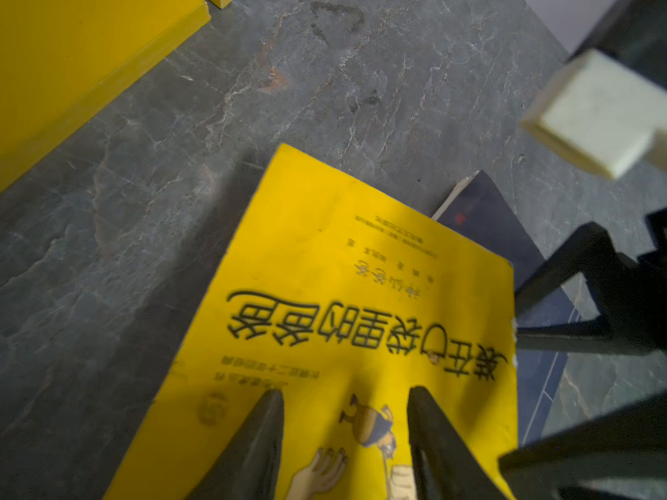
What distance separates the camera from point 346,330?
0.114 m

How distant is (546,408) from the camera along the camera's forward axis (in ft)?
0.560

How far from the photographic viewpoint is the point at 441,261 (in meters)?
0.140

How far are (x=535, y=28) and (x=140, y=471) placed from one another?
0.440 metres

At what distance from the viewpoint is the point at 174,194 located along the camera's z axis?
0.140 meters

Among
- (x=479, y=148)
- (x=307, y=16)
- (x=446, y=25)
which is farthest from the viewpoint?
(x=446, y=25)

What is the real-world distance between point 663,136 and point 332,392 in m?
0.121

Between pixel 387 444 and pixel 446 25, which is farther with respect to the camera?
pixel 446 25

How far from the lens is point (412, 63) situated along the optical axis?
8.47 inches

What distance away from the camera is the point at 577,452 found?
78 mm

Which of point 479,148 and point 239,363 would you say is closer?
point 239,363

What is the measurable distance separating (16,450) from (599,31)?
0.727ft

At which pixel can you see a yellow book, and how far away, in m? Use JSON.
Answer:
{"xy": [348, 242], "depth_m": 0.126}

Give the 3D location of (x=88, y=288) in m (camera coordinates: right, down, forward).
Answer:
(-0.103, 0.015, 0.121)

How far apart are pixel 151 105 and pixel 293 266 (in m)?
0.112

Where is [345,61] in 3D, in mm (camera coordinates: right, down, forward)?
(9, -123, 194)

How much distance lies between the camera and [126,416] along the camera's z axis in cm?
11.6

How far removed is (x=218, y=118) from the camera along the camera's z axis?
156 millimetres
